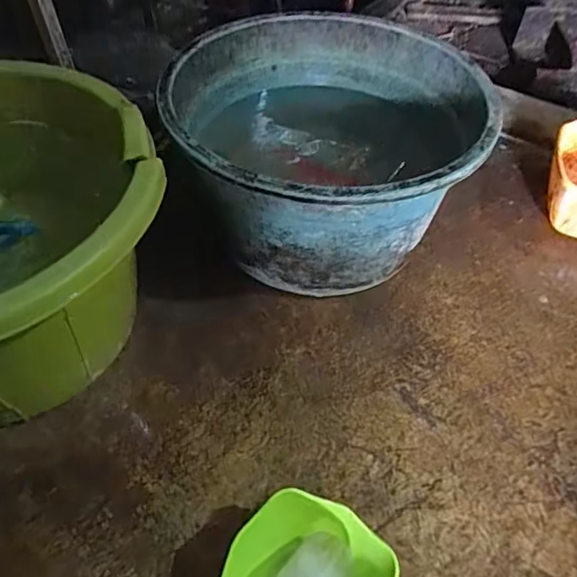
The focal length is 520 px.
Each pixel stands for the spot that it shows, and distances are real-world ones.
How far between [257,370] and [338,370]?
0.119 metres

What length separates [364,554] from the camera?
1.839 ft

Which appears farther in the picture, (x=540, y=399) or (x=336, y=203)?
(x=540, y=399)

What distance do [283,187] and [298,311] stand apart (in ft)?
0.888

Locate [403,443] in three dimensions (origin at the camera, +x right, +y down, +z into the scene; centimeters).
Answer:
(15.5, 20.7, 70.1)

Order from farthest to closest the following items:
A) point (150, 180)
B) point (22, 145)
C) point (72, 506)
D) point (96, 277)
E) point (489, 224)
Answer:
1. point (489, 224)
2. point (22, 145)
3. point (72, 506)
4. point (150, 180)
5. point (96, 277)

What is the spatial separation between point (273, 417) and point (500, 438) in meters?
0.310

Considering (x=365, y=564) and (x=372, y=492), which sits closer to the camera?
(x=365, y=564)

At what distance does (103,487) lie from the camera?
657mm

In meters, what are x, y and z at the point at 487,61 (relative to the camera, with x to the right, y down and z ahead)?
(0.557, -0.634, 1.452)

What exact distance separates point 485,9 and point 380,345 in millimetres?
1291

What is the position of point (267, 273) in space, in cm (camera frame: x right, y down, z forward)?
(-3.3, -2.3, 81.8)

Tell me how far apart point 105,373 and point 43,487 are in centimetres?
16.2

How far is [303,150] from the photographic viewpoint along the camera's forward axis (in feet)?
2.794

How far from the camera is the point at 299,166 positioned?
83.3 centimetres

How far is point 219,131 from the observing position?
946mm

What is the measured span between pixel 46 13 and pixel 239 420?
59.5 cm

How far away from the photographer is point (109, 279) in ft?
1.950

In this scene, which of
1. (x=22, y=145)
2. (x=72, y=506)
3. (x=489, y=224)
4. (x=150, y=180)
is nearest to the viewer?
(x=150, y=180)

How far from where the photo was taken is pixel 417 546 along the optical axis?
2.033 ft

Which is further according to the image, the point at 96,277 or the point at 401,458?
the point at 401,458

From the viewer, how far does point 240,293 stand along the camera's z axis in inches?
33.88

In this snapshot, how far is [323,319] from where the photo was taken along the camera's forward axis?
32.41 inches
